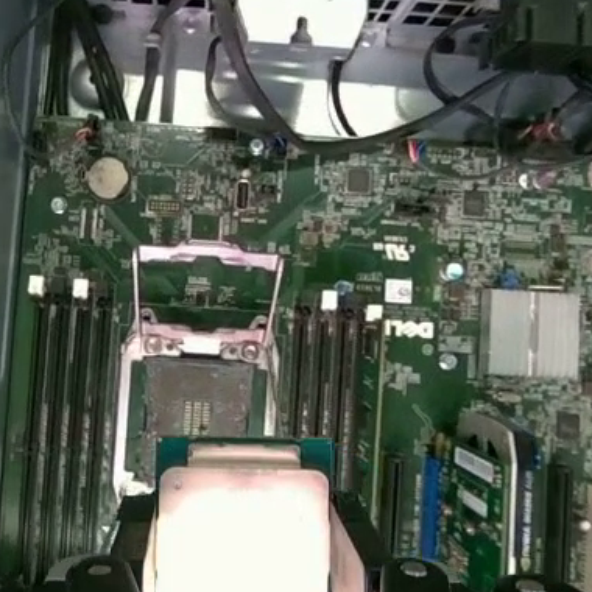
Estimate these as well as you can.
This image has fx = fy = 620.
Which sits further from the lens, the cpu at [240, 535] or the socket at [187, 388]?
The socket
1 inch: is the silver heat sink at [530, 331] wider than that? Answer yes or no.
Yes
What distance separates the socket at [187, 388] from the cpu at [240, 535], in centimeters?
About 15 centimeters
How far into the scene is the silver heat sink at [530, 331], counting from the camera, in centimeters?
About 29 centimeters
